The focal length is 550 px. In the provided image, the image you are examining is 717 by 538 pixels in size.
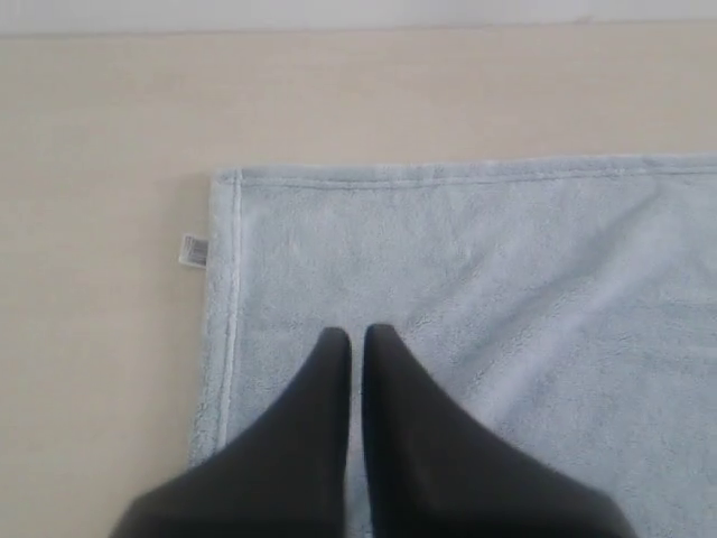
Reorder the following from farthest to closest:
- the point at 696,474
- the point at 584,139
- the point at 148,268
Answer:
the point at 584,139 → the point at 148,268 → the point at 696,474

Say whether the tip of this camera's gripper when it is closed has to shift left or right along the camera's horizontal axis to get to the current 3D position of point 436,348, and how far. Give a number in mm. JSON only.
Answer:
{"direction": "right", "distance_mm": 52}

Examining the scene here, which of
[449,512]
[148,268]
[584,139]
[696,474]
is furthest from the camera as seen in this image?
[584,139]

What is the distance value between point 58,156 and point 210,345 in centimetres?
23.9

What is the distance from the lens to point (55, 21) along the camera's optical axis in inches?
22.35

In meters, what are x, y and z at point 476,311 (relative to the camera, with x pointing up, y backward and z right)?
(-0.048, -0.395, 0.085)

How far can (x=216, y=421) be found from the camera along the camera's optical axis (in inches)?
13.70

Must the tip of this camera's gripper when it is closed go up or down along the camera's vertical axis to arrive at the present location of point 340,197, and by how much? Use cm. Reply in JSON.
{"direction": "up", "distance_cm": 7.0}

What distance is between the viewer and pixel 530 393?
36.1 centimetres

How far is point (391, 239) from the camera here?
0.431 meters

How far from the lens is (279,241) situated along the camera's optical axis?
16.80 inches

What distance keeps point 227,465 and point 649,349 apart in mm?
387

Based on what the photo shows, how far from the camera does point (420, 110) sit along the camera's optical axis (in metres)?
0.524

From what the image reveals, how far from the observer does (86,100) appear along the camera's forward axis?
52.6 cm

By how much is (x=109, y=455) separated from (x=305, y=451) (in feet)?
1.053

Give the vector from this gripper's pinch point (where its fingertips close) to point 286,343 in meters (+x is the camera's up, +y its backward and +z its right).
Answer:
(-0.036, -0.259, -0.051)

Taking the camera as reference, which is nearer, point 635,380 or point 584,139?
point 635,380

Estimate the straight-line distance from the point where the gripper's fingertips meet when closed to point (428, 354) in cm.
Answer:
26.3

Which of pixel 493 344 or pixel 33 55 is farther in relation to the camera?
pixel 33 55

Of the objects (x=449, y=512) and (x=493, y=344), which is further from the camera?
(x=493, y=344)

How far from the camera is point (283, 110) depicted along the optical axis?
52.2 centimetres

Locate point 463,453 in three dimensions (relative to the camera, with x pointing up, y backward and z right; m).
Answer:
(-0.026, -0.068, 0.013)

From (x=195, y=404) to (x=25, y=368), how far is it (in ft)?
0.390

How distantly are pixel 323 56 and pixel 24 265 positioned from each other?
33.6 cm

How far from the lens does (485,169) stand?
47.5cm

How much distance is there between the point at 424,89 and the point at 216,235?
0.836ft

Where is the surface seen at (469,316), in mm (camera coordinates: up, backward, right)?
(-51, -393, 80)
